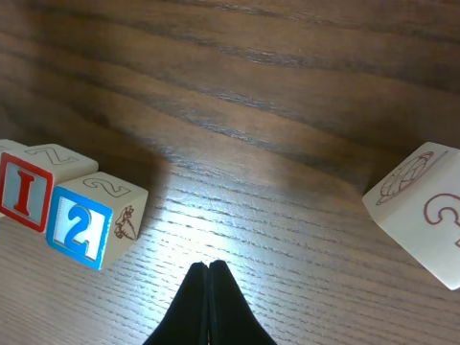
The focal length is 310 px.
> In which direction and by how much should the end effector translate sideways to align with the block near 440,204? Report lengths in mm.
It's 67 mm to the right.
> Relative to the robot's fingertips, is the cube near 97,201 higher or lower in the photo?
In the photo, the cube near 97,201 appears higher than the robot's fingertips.
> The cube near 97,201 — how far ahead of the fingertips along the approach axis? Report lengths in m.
0.034 m more.
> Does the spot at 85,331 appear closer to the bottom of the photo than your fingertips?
Yes.
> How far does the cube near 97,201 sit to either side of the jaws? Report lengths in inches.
Around 1.7 in to the left.
